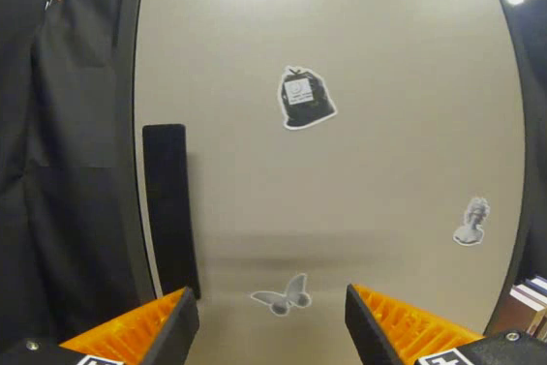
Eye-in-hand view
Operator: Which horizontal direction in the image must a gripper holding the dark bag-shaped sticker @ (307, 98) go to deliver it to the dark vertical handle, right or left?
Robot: Left.
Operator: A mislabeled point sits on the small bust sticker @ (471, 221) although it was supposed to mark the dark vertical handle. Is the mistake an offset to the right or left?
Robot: Right.
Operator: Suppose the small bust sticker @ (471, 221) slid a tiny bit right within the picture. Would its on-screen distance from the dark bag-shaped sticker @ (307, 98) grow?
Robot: Yes.
